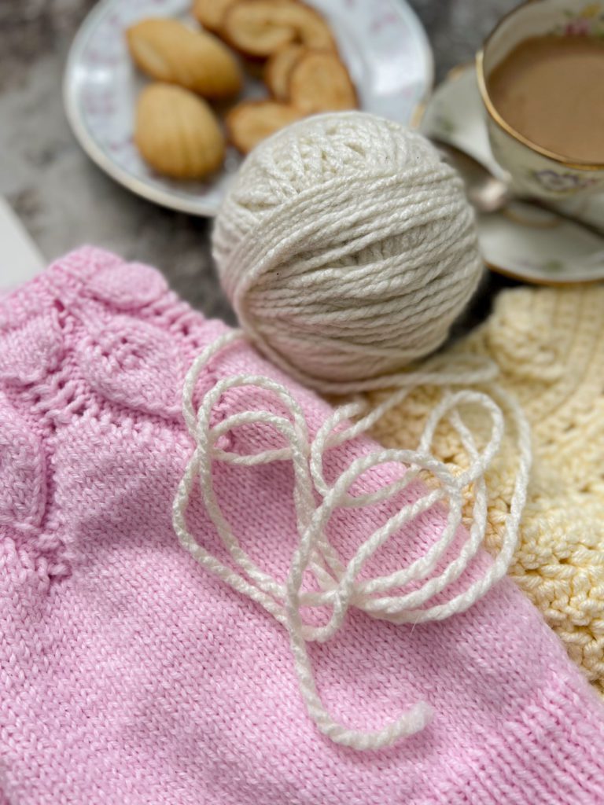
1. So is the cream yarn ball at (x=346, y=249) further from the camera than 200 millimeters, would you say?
Yep
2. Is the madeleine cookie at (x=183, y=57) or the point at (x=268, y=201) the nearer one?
The point at (x=268, y=201)
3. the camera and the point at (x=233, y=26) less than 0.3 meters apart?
Nope
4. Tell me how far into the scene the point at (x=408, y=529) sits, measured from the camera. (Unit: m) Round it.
0.43 meters
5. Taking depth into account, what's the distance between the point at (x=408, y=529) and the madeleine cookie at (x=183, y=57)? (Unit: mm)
267 millimeters
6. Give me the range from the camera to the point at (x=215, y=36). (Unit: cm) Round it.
58 centimeters
